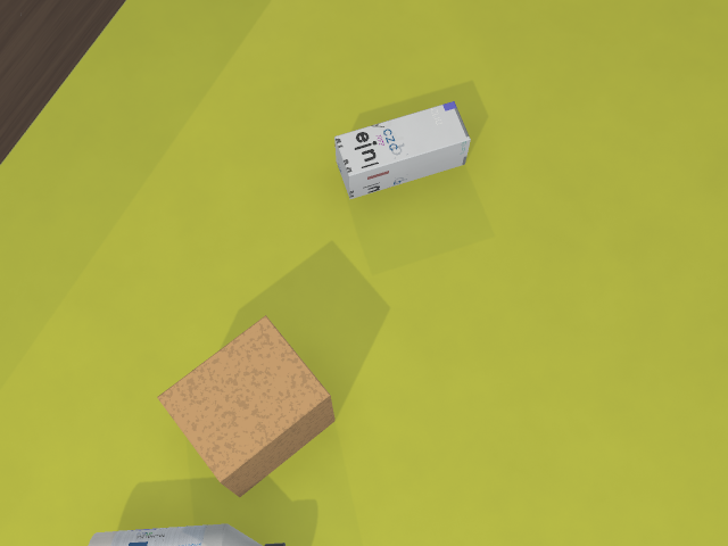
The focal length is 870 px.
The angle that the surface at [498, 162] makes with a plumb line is 90 degrees.
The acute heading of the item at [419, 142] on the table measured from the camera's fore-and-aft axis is 72 degrees.
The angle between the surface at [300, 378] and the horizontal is 0 degrees.
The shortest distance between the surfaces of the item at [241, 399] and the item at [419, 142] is 13.8 centimeters.
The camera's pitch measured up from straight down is 20 degrees.
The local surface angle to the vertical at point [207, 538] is 48 degrees.
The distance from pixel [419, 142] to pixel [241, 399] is 24.9 centimeters.
